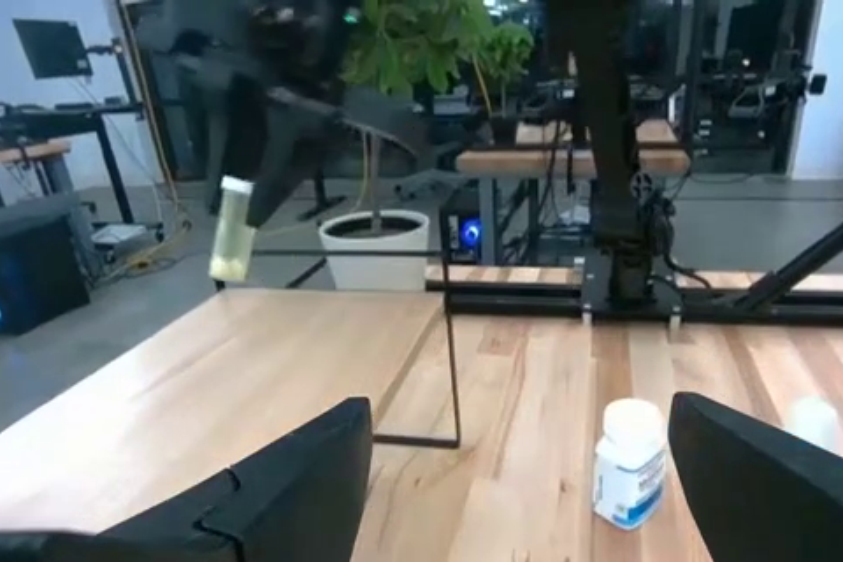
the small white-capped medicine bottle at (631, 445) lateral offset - Right 10 centimeters
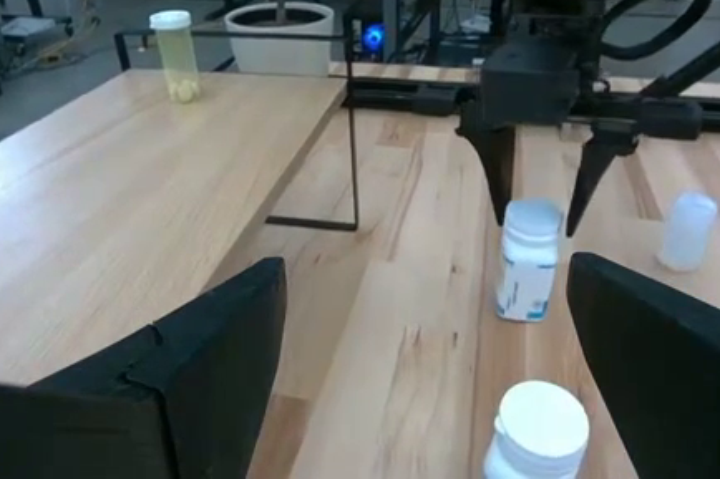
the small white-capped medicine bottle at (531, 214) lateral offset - Right 10 centimeters
